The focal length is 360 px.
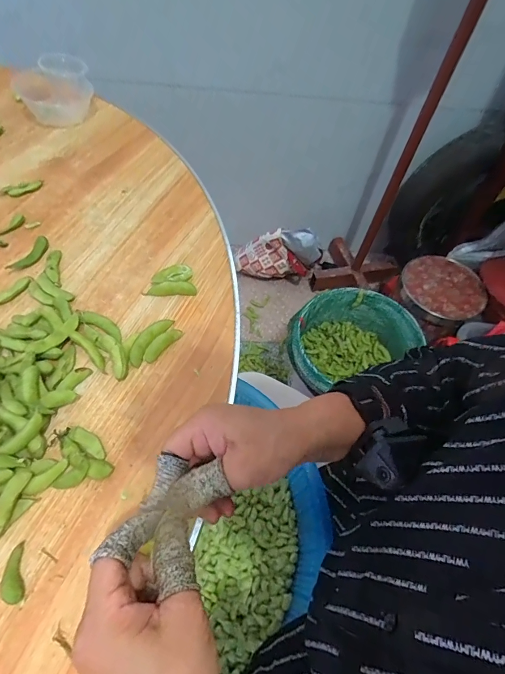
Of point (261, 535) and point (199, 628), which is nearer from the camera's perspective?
point (199, 628)

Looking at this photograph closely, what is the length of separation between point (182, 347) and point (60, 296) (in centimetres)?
14.1

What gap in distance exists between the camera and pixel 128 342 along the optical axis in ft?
1.15

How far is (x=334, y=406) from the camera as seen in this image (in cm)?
27.3

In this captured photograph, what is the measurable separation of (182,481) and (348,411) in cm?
13.2

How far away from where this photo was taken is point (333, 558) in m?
0.33

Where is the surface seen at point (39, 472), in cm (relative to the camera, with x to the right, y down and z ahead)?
(-16.6, 10.5, 28.0)

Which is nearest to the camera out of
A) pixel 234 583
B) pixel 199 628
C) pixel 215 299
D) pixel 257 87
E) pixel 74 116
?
pixel 199 628

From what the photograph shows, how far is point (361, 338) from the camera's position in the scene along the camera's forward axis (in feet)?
3.25

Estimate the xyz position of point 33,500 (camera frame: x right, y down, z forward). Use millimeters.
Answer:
(-168, 126, 275)

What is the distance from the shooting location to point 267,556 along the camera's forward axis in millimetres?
452

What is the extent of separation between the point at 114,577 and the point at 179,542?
3.9 cm

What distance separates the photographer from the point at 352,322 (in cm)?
102.2

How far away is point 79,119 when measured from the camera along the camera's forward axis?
1.931 ft

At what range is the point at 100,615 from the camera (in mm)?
178

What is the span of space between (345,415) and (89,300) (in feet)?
0.94

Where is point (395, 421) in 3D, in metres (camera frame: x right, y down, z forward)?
(0.113, 0.066, 0.282)

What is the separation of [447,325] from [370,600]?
3.121 ft

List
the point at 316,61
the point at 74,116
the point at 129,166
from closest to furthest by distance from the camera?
the point at 129,166, the point at 74,116, the point at 316,61

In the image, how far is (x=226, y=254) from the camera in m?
0.44

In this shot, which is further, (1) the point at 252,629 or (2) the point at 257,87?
(2) the point at 257,87

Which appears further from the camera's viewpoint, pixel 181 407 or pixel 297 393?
pixel 297 393

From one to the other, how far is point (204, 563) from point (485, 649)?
0.37m
